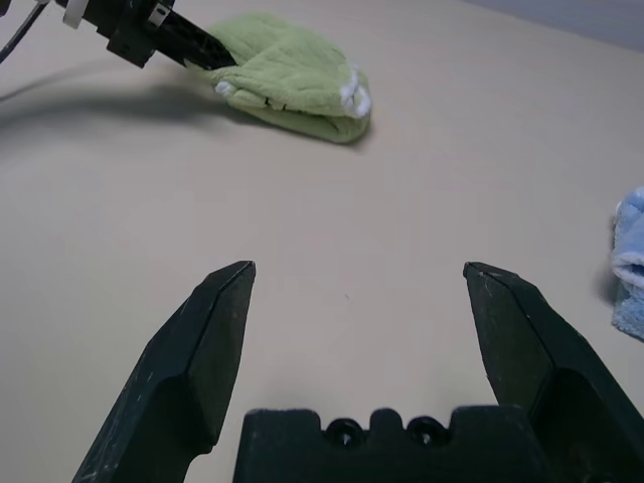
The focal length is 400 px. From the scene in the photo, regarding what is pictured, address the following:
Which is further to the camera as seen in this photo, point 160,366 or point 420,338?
point 420,338

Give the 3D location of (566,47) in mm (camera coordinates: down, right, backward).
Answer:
(-366, 459, -729)

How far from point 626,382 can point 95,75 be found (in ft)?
1.493

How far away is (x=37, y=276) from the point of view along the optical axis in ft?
0.656

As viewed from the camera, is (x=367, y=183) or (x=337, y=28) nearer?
(x=367, y=183)

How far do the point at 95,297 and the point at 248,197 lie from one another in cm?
11.2

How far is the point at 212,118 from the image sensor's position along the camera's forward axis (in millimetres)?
334

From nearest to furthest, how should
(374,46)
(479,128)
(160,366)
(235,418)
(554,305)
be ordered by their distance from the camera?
(160,366) → (235,418) → (554,305) → (479,128) → (374,46)

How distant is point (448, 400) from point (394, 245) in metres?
0.104

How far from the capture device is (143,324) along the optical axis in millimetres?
191

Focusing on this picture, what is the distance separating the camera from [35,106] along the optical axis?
1.007 feet

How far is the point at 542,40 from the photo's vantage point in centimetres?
73.8

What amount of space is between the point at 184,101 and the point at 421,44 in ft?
1.308

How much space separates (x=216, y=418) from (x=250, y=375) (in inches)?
3.73

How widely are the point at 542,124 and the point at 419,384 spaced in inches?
15.13

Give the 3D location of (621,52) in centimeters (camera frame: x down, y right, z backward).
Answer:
(-37.3, 58.7, -76.4)

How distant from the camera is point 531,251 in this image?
280 mm

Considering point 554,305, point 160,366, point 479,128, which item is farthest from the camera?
point 479,128

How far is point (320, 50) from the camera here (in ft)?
1.119

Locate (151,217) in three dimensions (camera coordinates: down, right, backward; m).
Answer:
(-0.016, -0.102, -0.242)

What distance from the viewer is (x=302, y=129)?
1.091ft

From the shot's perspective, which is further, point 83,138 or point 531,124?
point 531,124

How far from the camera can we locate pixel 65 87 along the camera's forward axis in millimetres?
335
